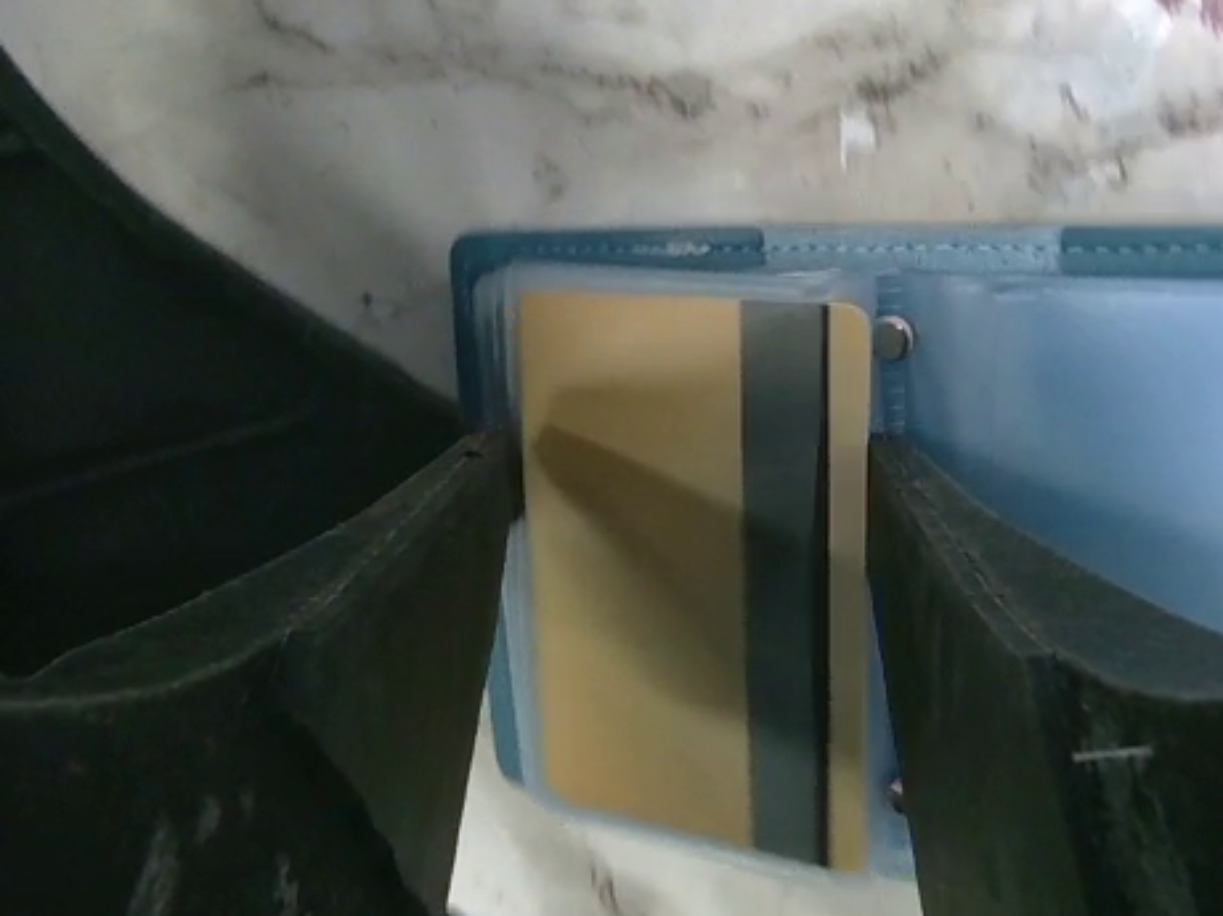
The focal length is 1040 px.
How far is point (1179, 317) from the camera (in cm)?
13.3
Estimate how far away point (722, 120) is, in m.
0.159
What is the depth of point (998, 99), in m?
0.143
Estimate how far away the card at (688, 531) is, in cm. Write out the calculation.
True size ≈ 8.3 cm
Edge pixels: (686, 833), (691, 294)
Size in pixels = √((691 - 686)² + (833 - 294)²) = 539 px
Depth = focal length × true size / size in pixels = 1040 × 8.3 / 539 = 16.0 cm
